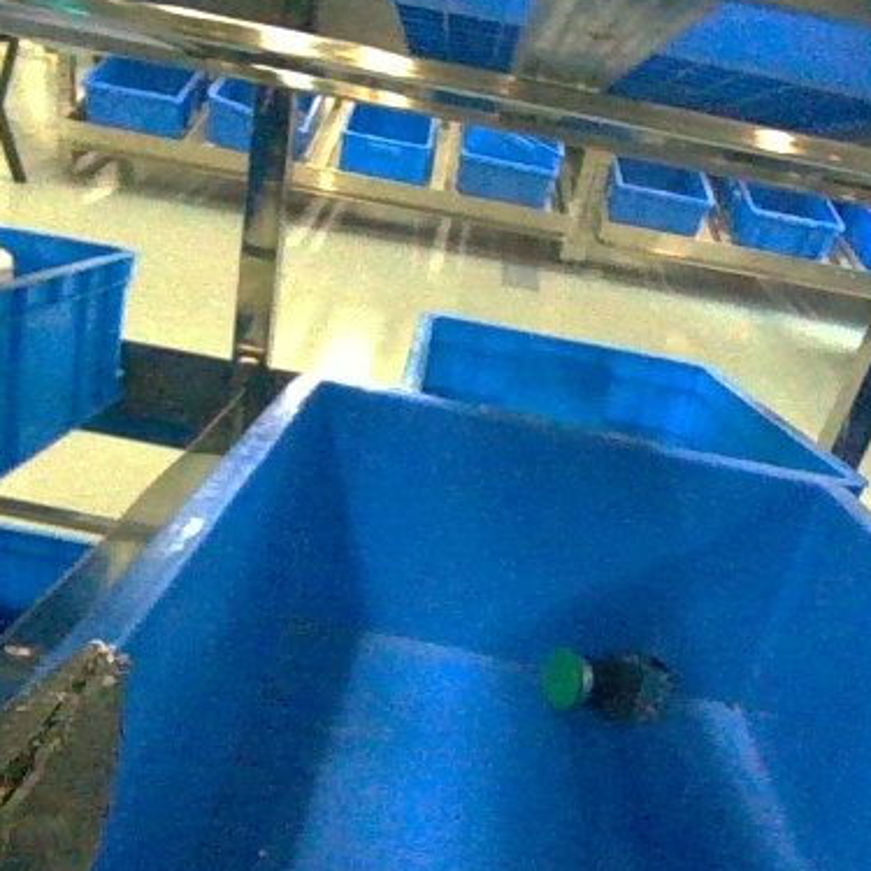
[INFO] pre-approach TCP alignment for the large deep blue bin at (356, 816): Left: 2 inches; down: 13 inches
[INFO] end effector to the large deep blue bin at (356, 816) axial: 10 inches
